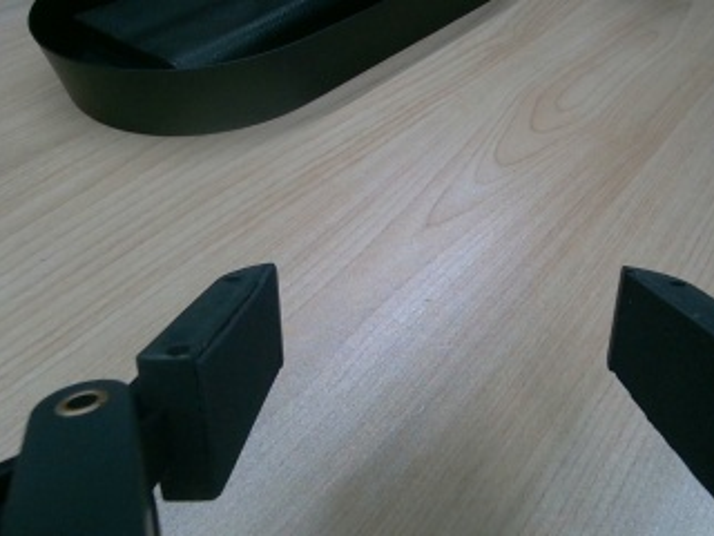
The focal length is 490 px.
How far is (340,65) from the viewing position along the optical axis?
0.235m

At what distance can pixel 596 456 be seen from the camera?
0.398 feet

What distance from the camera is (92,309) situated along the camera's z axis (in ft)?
0.540

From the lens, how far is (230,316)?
0.262 feet

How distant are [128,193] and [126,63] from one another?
0.085 metres

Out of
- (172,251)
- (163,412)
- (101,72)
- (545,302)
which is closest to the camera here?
(163,412)

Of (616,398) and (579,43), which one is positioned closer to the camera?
(616,398)

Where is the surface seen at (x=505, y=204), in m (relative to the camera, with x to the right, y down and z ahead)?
(0.057, -0.024, 0.182)

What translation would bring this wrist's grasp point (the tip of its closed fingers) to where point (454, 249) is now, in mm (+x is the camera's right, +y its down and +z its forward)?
(15, -14, 58)

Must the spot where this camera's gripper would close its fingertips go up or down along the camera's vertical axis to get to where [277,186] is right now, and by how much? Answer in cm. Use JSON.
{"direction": "up", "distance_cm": 4.0}

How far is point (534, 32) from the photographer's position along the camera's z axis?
266mm

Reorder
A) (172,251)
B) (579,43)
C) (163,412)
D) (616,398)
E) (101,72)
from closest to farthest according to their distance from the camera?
(163,412) < (616,398) < (172,251) < (101,72) < (579,43)

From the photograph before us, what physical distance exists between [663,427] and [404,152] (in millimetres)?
151

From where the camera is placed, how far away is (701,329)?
68 mm

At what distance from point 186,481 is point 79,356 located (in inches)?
3.96

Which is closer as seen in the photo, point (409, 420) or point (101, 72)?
point (409, 420)

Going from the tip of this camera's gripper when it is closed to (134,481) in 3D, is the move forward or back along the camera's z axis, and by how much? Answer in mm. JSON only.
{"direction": "back", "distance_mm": 59}

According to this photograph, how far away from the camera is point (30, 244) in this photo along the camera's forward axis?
18.6cm

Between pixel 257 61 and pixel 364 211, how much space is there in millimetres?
81

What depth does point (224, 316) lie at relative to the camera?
80 mm

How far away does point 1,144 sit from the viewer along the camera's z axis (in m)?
0.227

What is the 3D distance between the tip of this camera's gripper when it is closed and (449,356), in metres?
0.037

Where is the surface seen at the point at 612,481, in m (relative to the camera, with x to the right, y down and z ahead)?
(0.065, 0.054, 0.117)

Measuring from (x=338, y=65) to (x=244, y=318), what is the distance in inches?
7.26

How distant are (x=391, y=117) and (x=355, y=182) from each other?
0.047m

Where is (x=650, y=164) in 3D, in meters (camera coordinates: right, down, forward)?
(0.122, -0.043, 0.190)
